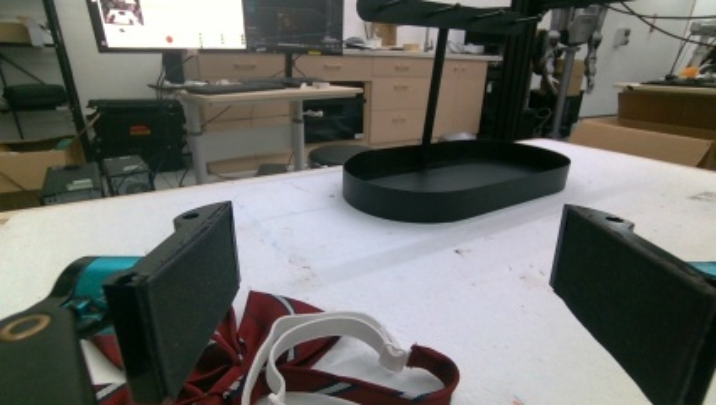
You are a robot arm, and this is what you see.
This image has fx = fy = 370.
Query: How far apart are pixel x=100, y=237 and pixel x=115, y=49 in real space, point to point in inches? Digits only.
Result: 55.4
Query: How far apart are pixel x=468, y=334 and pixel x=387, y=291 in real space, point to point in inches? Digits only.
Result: 2.2
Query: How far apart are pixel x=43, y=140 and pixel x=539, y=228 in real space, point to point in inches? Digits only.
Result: 102.3
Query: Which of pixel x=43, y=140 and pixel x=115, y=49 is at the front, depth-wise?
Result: pixel x=115, y=49
